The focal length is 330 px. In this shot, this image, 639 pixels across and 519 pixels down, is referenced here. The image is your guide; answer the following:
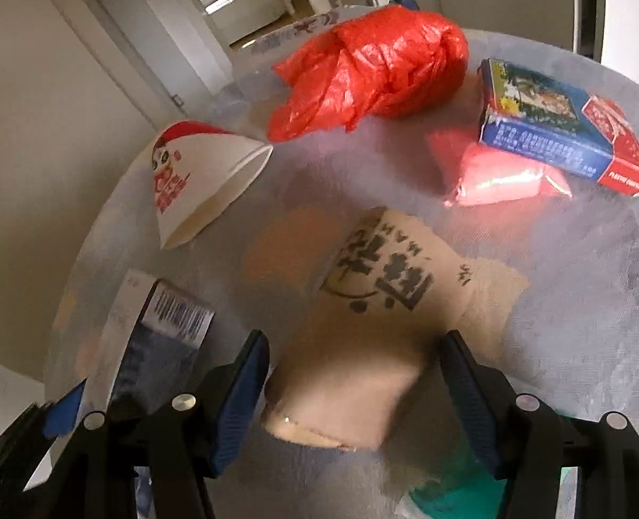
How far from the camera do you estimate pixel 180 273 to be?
0.664ft

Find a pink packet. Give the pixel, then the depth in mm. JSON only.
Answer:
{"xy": [503, 178], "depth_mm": 119}

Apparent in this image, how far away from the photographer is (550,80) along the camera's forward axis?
0.119 m

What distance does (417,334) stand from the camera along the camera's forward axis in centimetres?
10.4

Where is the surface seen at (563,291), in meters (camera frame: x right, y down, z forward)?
(0.098, 0.013, 0.106)

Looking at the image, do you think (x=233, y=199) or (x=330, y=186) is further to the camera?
(x=233, y=199)

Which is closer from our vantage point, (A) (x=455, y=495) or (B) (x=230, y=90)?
(A) (x=455, y=495)

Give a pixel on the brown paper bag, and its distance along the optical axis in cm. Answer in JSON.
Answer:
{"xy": [375, 328], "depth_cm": 10.2}

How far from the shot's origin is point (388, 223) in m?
0.114

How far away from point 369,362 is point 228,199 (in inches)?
5.93

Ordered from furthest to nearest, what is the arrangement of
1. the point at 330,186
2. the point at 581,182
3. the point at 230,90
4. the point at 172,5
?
the point at 172,5 > the point at 230,90 > the point at 330,186 > the point at 581,182

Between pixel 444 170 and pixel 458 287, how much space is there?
5.7 cm

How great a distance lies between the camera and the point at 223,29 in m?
2.759

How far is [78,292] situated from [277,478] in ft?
0.897

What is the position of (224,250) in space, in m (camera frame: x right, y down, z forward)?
(-0.058, -0.005, 0.194)

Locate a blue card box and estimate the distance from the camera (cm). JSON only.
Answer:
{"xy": [556, 133], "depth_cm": 9.8}

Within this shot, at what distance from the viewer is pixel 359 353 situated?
100 millimetres

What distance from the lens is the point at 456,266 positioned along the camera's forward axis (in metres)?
0.112

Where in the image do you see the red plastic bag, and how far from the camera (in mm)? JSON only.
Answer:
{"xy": [380, 69], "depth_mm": 145}

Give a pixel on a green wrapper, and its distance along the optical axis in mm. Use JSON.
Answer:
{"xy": [452, 501], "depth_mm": 80}

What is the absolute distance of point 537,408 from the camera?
0.208ft

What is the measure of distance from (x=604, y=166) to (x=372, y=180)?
118 mm
